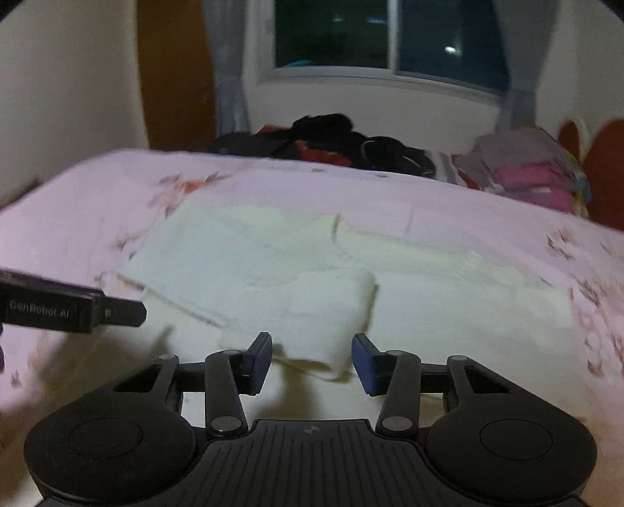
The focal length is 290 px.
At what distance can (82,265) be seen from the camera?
270 mm

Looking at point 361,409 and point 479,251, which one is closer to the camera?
point 361,409

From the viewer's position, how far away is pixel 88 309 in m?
0.130

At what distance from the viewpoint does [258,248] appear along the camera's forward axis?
287 mm

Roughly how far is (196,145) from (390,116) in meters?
1.525

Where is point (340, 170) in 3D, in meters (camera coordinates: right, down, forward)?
(0.053, -0.165, 0.468)

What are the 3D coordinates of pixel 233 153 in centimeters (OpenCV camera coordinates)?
(-30.6, -46.4, 108.3)

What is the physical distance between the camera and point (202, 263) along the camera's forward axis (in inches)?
10.62

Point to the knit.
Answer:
(335,312)

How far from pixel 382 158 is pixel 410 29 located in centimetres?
108.2

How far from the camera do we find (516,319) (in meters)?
0.202

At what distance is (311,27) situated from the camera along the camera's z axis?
4.671 ft

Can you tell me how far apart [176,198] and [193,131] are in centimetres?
207.3

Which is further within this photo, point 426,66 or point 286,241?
point 426,66

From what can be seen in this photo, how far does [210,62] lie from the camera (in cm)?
164.7

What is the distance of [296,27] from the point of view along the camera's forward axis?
144.7cm

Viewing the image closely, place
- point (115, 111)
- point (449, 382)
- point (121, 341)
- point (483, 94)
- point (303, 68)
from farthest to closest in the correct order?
1. point (115, 111)
2. point (303, 68)
3. point (483, 94)
4. point (121, 341)
5. point (449, 382)

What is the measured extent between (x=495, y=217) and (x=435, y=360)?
27.1 cm
